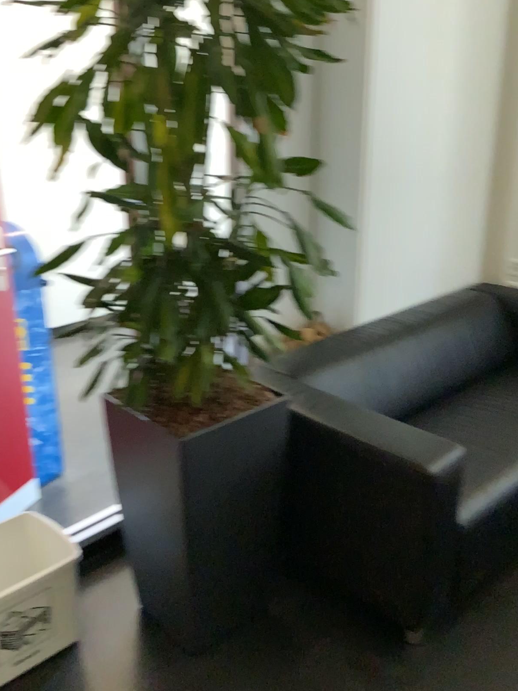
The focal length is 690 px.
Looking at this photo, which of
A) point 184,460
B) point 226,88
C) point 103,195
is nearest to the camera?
point 226,88

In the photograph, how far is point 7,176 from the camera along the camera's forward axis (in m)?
3.98

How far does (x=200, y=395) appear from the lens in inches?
75.2

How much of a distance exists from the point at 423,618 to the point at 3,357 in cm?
164

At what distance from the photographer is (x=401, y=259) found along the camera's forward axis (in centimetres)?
295

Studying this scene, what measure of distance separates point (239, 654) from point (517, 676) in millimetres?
800

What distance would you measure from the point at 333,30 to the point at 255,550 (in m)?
1.86

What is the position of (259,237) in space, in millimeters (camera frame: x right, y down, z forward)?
(0, -255, 1619)

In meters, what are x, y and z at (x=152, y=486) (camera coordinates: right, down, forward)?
(-0.30, 0.40, 1.99)

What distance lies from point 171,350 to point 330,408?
2.00 feet

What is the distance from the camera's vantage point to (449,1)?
8.98ft

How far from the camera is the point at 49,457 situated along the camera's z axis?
2.78m

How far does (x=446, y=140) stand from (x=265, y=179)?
5.36ft

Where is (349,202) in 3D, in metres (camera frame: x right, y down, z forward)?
(0.36, -0.57, 2.73)

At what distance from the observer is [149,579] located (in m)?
2.22

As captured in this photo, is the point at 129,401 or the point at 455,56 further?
the point at 455,56

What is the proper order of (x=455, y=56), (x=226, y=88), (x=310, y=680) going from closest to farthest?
(x=226, y=88), (x=310, y=680), (x=455, y=56)

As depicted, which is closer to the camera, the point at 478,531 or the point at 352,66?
the point at 478,531

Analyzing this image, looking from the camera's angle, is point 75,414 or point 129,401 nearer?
point 129,401

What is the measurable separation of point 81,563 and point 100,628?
13.4 inches

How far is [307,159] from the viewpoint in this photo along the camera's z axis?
5.63 feet

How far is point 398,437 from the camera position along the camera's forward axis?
198 centimetres

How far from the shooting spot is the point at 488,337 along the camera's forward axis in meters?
3.07
